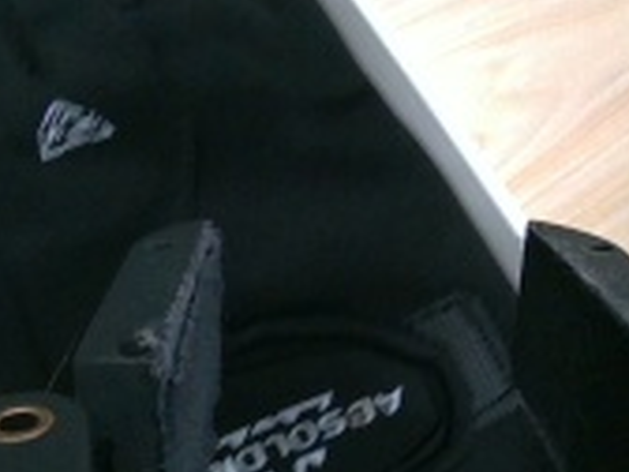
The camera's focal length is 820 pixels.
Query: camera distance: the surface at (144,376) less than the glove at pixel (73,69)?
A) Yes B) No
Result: A
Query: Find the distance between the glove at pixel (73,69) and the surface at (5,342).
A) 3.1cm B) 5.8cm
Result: B
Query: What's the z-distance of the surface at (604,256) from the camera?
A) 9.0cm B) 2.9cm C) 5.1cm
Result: A
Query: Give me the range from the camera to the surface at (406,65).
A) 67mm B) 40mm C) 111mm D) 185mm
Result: D
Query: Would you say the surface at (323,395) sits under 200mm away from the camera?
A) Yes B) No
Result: A
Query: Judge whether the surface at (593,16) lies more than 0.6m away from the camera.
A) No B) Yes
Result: A
